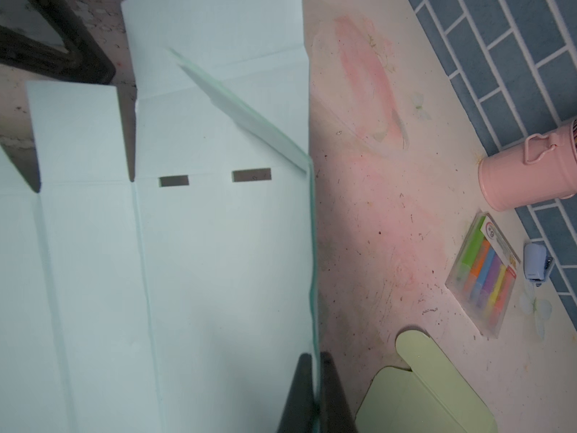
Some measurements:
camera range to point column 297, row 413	2.5in
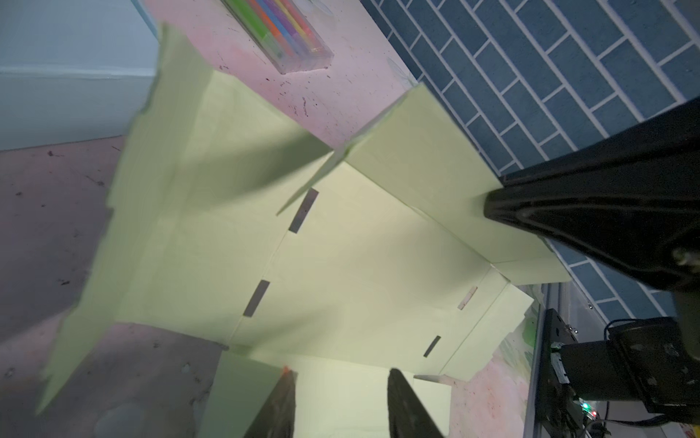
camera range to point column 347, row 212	4.6in
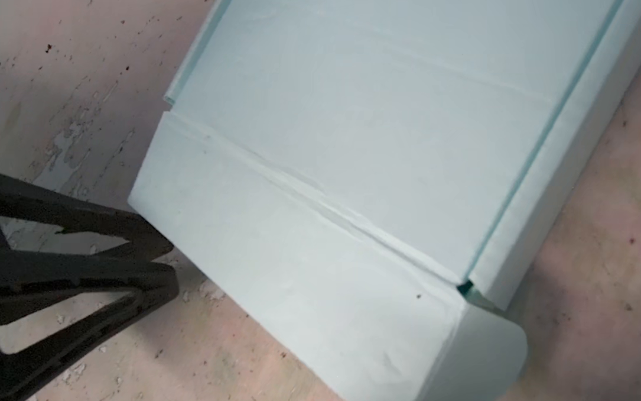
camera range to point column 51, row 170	12.7in
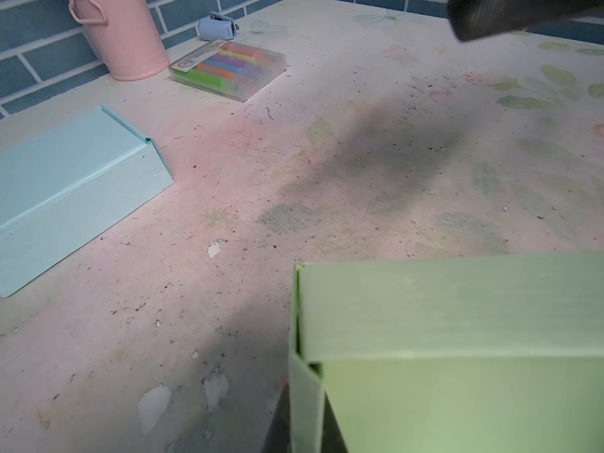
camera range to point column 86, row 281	7.6in
